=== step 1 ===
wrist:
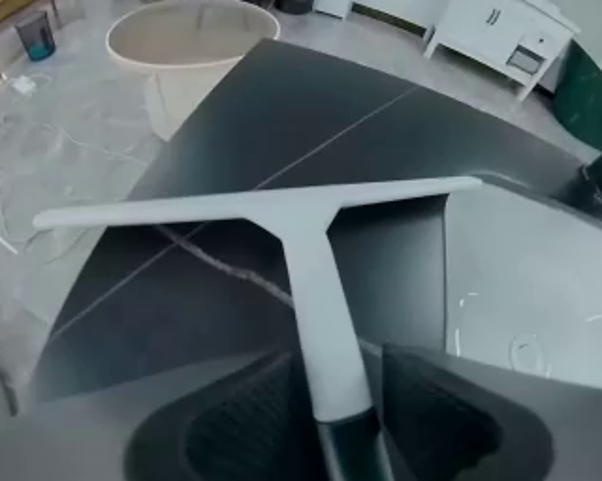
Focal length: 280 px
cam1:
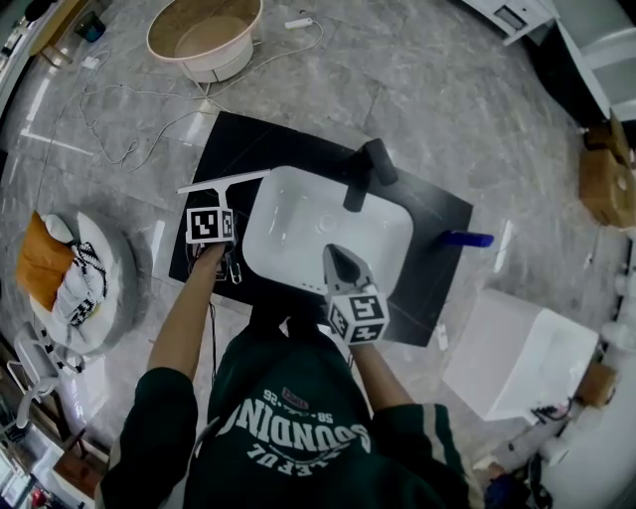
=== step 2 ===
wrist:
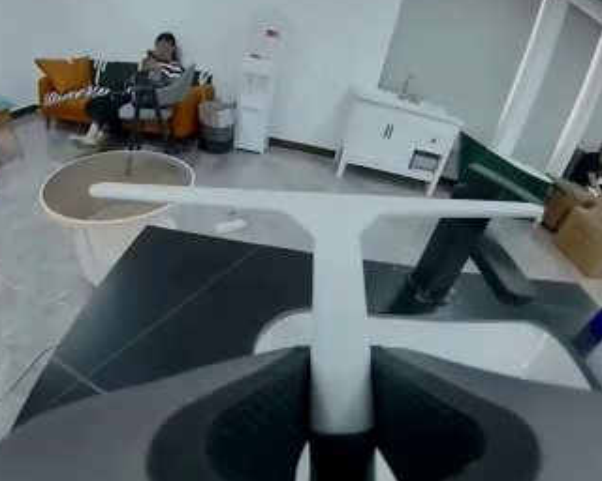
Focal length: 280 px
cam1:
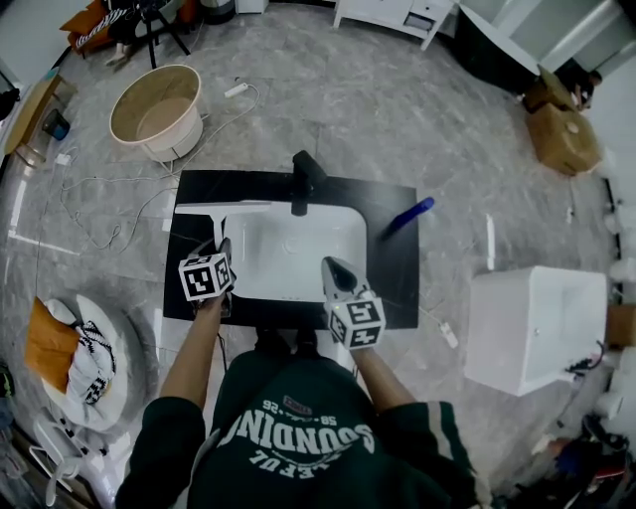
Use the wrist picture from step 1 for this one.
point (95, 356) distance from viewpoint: 11 centimeters
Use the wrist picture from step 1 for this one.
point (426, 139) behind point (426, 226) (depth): 4 centimeters
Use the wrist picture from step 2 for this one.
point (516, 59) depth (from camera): 213 centimeters
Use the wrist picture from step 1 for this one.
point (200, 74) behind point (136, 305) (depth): 58 centimeters
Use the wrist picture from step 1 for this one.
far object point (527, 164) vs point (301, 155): point (527, 164)
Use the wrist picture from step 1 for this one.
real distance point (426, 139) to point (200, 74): 74 centimeters
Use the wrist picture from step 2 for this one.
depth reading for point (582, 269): 188 centimeters
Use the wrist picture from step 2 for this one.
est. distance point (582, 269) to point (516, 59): 226 centimeters
